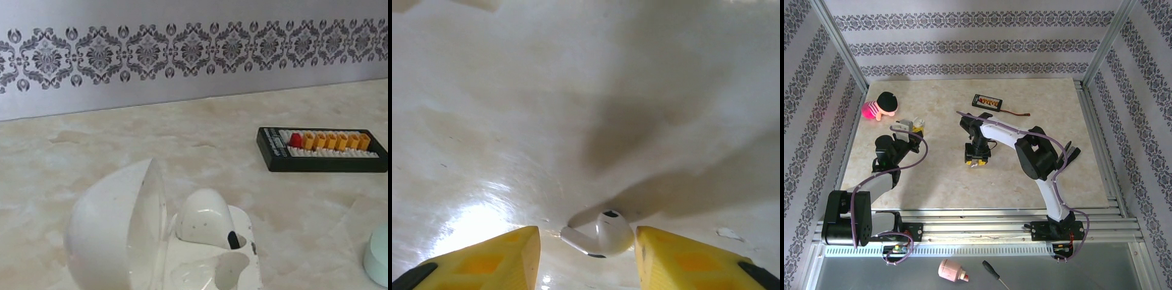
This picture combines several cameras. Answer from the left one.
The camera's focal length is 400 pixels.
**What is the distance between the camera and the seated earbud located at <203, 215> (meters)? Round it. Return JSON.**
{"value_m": 0.09}

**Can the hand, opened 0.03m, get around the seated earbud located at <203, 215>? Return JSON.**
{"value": true}

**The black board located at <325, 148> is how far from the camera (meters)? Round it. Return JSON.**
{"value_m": 0.46}

